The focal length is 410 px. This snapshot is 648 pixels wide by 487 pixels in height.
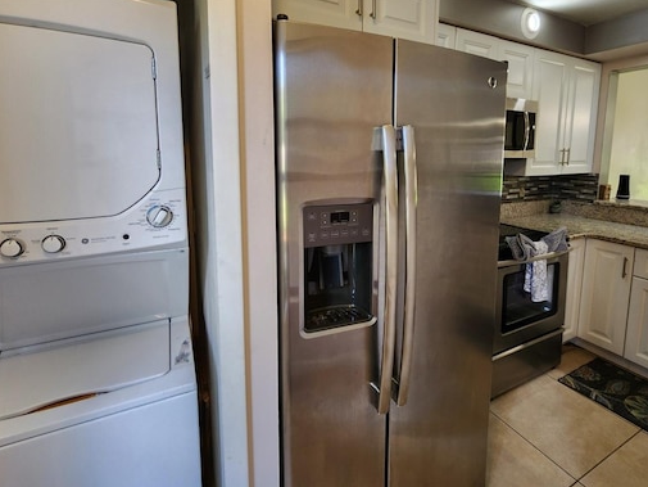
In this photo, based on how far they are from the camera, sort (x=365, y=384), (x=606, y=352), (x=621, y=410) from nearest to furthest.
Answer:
(x=365, y=384) → (x=621, y=410) → (x=606, y=352)

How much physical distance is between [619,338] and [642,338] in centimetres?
14

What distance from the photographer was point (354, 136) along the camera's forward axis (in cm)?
103

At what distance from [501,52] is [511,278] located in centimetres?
135

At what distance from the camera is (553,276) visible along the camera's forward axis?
8.04 ft

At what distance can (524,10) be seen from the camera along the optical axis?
2390 mm

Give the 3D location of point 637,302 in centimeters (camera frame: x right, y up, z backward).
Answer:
(192, -36, -237)

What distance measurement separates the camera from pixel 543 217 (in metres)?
3.13

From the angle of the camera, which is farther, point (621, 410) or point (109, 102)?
point (621, 410)

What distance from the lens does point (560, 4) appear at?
7.83 ft

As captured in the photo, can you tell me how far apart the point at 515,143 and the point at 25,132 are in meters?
2.41

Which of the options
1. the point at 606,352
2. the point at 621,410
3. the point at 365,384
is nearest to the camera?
the point at 365,384

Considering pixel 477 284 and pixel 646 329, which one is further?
pixel 646 329

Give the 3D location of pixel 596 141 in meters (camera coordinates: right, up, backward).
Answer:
(2.12, 0.79, -3.04)

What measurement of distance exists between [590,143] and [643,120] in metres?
1.32

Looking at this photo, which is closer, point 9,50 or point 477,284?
point 9,50

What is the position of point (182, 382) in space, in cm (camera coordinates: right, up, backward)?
(-38, -37, -111)

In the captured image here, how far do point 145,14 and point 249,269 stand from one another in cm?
69

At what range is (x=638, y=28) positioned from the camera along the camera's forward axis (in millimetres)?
2449

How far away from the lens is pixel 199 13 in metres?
1.07

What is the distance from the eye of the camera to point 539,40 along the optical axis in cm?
250

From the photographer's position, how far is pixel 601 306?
260 cm

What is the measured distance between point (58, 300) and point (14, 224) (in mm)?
290
